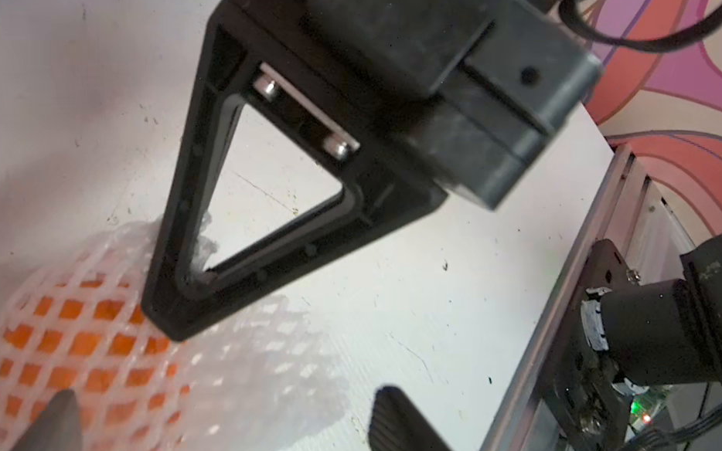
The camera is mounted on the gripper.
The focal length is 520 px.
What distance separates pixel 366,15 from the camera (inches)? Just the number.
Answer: 3.5
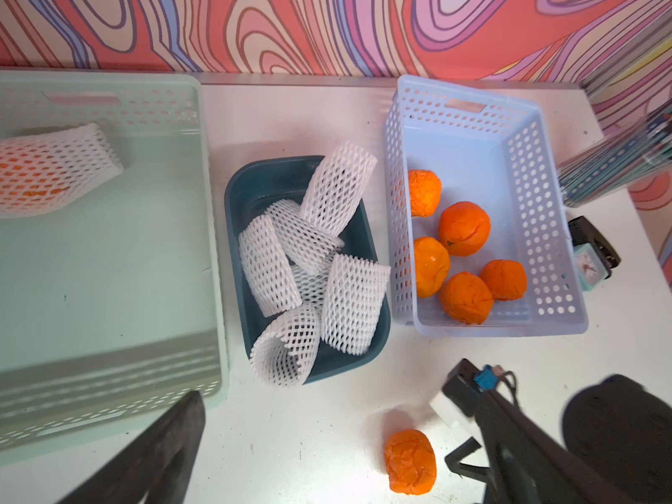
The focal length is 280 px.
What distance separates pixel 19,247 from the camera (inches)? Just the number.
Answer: 12.6
